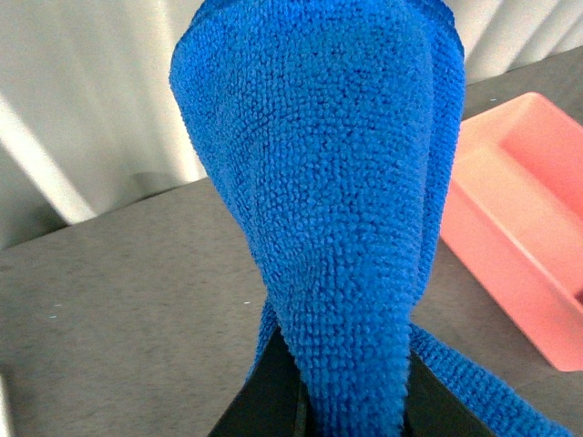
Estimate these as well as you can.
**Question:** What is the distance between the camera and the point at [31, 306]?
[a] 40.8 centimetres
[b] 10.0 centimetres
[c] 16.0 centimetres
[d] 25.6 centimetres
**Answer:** [a] 40.8 centimetres

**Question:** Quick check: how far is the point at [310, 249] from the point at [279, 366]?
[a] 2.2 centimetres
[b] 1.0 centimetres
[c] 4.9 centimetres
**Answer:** [a] 2.2 centimetres

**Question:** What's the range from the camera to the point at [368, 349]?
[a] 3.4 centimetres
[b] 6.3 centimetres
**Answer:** [b] 6.3 centimetres

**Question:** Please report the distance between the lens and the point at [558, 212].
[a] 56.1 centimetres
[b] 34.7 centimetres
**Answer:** [a] 56.1 centimetres

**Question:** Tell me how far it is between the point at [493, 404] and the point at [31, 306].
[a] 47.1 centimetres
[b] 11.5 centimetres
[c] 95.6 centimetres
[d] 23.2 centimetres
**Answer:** [a] 47.1 centimetres

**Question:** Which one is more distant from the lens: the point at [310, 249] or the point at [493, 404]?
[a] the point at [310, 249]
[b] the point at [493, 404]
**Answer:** [b] the point at [493, 404]

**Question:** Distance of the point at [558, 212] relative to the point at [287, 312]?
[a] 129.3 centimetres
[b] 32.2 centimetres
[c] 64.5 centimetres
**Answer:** [c] 64.5 centimetres

